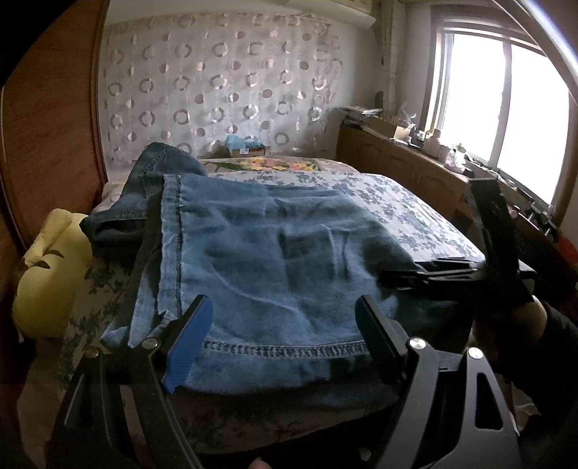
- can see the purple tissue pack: nope
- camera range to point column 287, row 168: 128 centimeters
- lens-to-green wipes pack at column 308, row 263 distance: not visible
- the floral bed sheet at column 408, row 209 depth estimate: 44 centimeters
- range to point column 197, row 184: 22 centimeters
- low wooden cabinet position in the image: column 397, row 159
